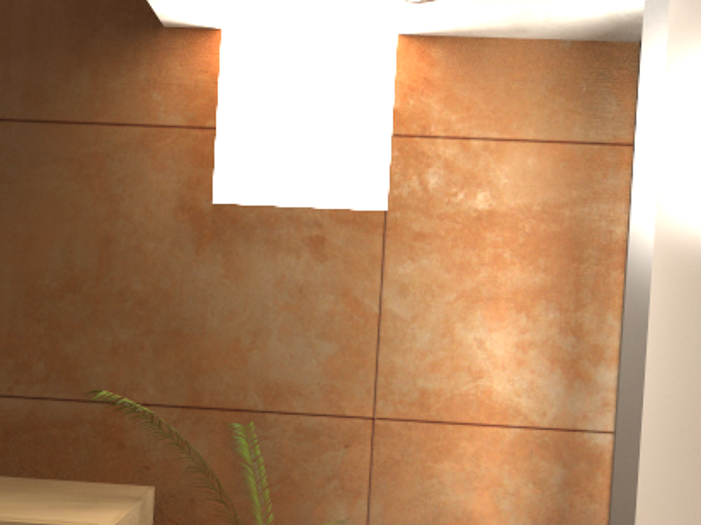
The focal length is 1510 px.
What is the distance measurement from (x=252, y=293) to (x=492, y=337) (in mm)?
832

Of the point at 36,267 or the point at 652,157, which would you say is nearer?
the point at 652,157

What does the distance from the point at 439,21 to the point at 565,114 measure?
0.58 metres

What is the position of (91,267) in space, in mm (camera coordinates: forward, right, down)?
(5223, -905, 16)

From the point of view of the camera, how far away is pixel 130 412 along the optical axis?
4.89 m

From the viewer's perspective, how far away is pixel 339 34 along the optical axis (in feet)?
17.4

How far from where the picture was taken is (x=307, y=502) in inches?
205

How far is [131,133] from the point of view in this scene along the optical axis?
17.2 ft

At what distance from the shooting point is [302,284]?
17.1 feet

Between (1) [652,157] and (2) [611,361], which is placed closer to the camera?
(1) [652,157]

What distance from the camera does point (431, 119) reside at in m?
5.24

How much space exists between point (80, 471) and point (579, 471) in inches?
67.5

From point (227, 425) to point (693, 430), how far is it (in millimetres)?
2396

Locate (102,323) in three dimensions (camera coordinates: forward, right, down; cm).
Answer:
(522, -86, 21)

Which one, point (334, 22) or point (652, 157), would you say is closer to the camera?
point (652, 157)

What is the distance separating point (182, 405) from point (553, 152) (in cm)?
153

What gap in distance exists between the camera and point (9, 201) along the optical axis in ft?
17.2

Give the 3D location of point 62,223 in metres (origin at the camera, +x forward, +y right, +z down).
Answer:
(5.23, -1.01, -0.14)

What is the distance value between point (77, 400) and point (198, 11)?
4.60ft

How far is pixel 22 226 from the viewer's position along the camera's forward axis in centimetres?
523

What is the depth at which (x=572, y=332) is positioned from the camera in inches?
206
